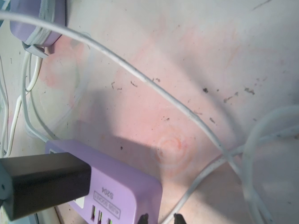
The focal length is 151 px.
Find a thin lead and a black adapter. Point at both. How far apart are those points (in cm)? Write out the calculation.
Thin lead: at (186, 193), depth ≈ 11.4 cm
Black adapter: at (43, 178), depth ≈ 10.3 cm
Gap across the image ≈ 10.1 cm
Depth gap = 11.4 − 10.3 = 1.1 cm
Straight-line distance = √(gap across the image² + depth gap²) = √(10.1² + 1.1²) = 10.2 cm
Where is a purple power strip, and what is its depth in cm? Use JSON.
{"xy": [124, 193], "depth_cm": 10.9}
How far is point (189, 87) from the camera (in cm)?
11.2
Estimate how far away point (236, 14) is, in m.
0.094
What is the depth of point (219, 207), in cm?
10.0
